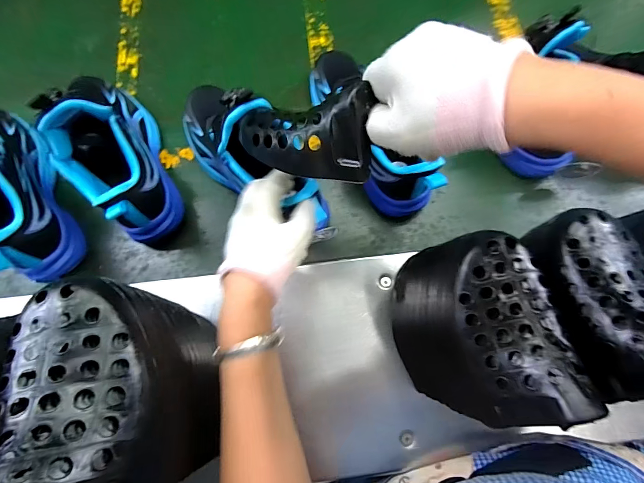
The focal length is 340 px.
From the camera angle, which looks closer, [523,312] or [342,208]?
[523,312]

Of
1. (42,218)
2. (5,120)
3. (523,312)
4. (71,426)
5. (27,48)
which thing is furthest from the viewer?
(27,48)

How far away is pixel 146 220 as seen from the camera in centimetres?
40.6

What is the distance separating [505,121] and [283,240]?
17.8 cm

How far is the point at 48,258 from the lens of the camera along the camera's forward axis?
404 mm

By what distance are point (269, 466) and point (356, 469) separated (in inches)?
8.07

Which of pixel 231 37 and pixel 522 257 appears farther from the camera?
pixel 231 37

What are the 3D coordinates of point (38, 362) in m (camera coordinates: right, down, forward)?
(-0.168, 0.072, 0.204)

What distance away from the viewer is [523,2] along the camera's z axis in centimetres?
132.5

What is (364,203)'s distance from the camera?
18.61 inches

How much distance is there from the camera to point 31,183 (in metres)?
0.41

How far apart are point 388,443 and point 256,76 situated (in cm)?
54.5

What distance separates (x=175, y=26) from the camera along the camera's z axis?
0.55 m

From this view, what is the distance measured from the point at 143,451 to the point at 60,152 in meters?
0.32

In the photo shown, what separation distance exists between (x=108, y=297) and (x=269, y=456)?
6.44 inches

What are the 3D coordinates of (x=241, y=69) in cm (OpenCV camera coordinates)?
(-12.5, -26.7, 53.4)

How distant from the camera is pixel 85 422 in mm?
194

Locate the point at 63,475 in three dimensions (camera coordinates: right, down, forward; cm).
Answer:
(-13.3, 12.0, 17.7)

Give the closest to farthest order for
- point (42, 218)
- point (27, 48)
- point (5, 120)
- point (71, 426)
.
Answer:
point (71, 426) < point (42, 218) < point (5, 120) < point (27, 48)

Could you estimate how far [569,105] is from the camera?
16.2 cm

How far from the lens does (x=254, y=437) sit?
0.845ft

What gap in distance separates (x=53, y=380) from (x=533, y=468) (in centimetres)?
40.9

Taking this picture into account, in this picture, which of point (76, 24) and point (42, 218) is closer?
point (42, 218)
